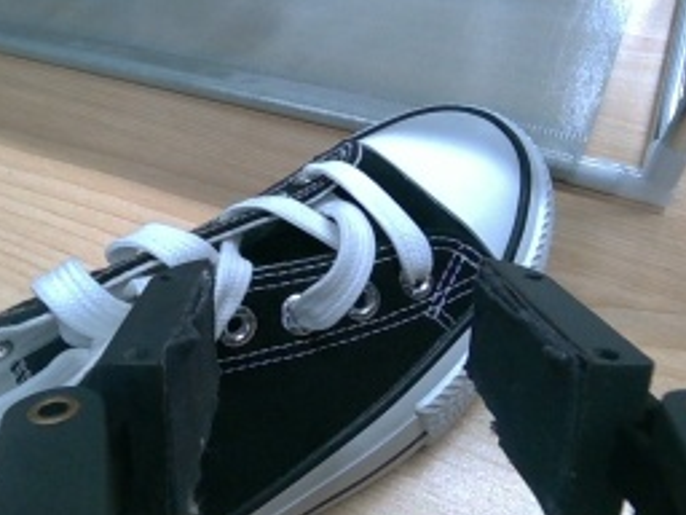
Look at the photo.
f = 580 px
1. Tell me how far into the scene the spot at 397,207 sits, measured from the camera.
158 millimeters
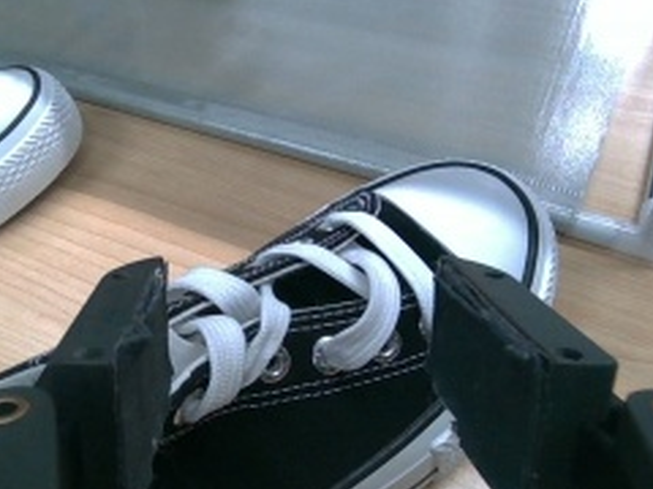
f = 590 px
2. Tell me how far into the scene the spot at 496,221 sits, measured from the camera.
201 millimeters
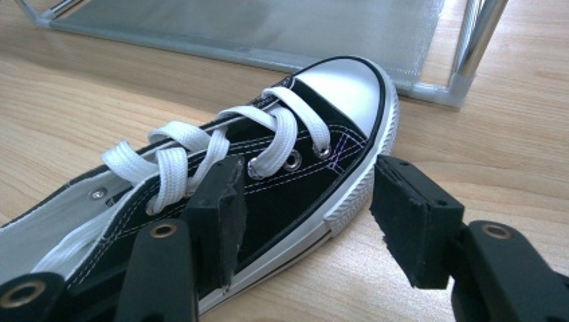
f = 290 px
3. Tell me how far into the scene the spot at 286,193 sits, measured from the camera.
135 millimeters
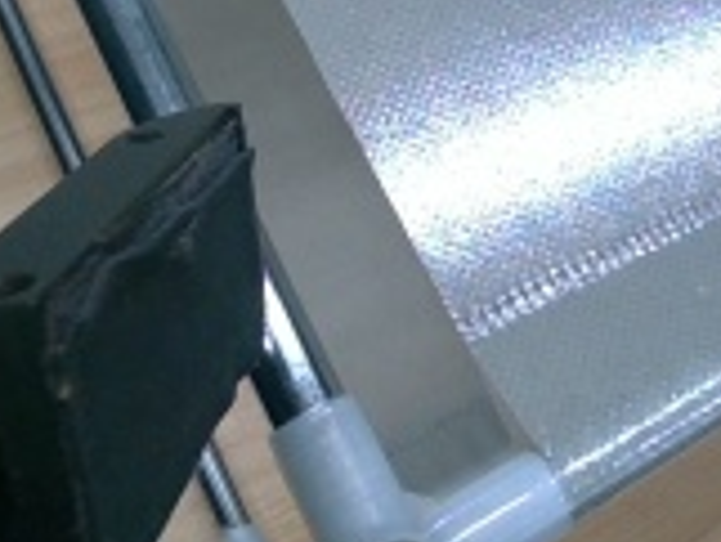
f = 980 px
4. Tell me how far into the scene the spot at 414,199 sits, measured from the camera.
136 millimeters
